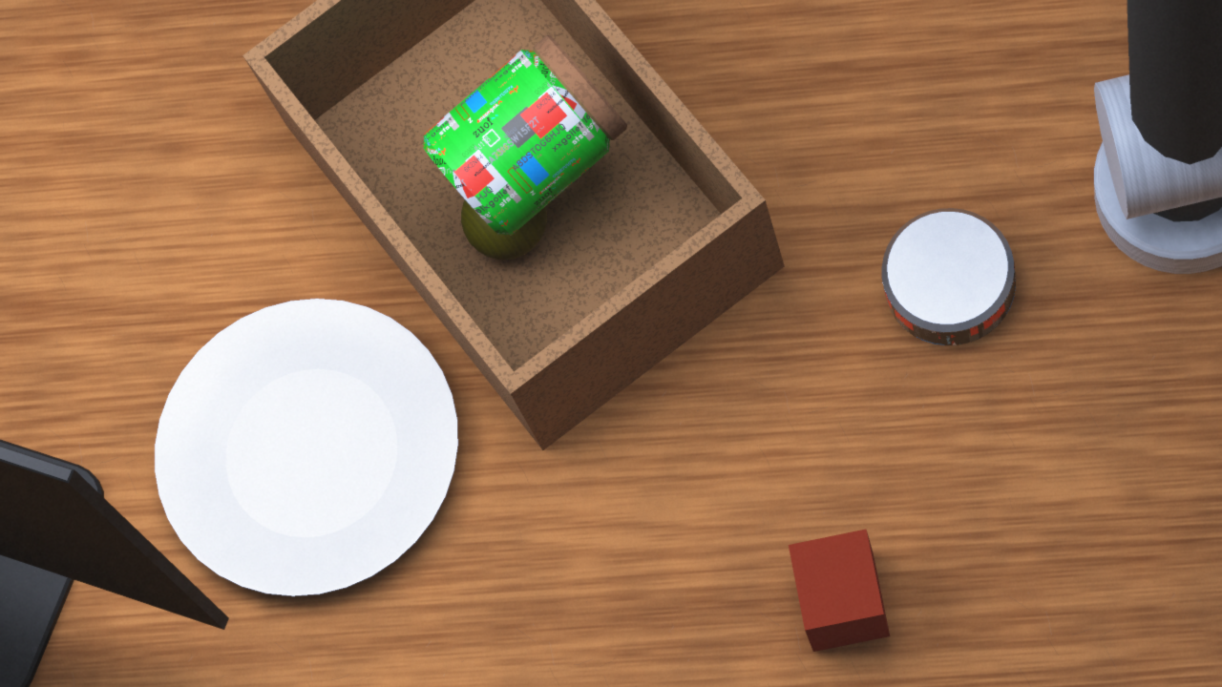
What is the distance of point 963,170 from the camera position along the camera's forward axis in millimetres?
2187

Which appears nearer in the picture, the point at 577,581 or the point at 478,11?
the point at 577,581

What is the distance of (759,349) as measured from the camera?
2168mm

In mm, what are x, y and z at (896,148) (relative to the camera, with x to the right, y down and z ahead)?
(189, -129, 2199)

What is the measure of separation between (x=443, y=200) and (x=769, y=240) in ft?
0.79

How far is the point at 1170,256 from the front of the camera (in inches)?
83.17

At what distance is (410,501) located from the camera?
215.6 cm

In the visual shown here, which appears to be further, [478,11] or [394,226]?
[478,11]

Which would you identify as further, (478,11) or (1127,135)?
(478,11)

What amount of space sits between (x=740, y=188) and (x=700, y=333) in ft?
0.45

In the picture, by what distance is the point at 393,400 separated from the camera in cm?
218.7

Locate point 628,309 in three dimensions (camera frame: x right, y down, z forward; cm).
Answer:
(1.1, -2.1, 207.0)

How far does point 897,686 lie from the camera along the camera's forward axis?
2.08 metres

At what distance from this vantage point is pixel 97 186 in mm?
2278

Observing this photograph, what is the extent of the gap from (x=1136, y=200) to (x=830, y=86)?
0.27 m

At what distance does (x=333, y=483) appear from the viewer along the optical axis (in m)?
2.18

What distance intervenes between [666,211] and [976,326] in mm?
228
